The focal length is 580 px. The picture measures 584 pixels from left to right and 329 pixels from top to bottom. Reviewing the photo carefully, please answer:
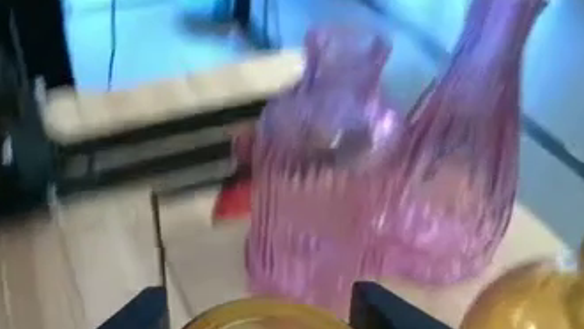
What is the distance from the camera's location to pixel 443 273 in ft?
0.931

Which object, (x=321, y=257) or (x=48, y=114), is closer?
(x=321, y=257)

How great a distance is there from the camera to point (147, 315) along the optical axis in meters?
0.087

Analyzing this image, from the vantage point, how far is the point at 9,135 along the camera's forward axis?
51.0cm

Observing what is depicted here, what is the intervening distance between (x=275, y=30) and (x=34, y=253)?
2.308 metres

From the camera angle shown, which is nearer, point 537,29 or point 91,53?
point 91,53

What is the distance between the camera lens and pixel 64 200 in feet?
1.700

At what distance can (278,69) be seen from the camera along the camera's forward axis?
2.351 ft

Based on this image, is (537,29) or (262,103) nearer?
(262,103)

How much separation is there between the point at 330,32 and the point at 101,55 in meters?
2.389

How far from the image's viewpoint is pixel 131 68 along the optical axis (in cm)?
236.1

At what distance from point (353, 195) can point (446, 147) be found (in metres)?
0.053

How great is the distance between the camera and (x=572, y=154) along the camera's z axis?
2099mm

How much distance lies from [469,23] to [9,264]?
39.7cm

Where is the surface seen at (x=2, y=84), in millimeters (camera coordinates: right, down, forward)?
(-220, -62, 417)

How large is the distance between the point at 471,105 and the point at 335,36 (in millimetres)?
69

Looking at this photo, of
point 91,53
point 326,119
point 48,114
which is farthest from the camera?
point 91,53

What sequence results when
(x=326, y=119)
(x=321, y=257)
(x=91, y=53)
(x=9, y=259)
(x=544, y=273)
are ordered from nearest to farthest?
(x=544, y=273)
(x=326, y=119)
(x=321, y=257)
(x=9, y=259)
(x=91, y=53)

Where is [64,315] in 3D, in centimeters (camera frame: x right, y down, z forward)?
(-17.7, 11.8, 42.0)

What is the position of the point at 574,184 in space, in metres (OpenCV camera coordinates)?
(0.885, 0.071, 1.972)

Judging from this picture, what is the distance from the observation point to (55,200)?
50.7 cm

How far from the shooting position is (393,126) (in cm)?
22.6

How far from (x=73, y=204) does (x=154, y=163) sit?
0.089 meters
